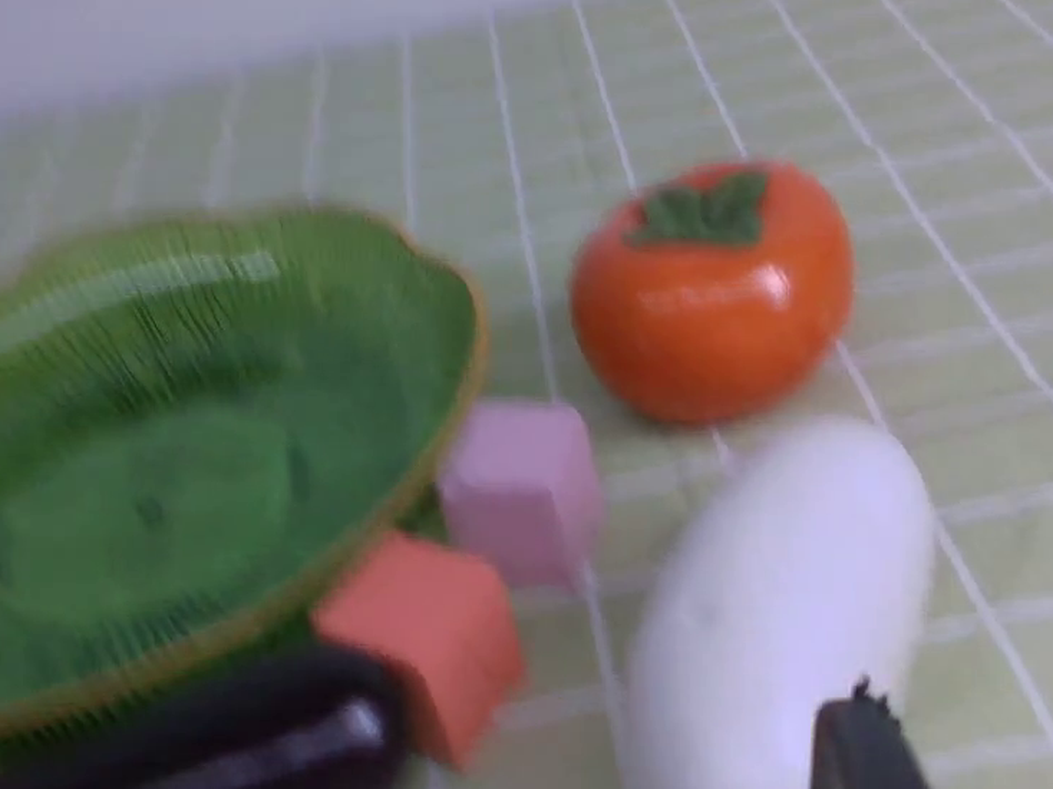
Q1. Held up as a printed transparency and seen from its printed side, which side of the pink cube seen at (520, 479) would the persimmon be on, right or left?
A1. Right.

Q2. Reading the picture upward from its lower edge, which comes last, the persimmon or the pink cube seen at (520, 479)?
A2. The persimmon.

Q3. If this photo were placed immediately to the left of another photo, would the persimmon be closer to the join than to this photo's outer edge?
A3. Yes.

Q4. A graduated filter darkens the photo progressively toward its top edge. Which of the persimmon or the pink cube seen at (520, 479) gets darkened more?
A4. The persimmon.

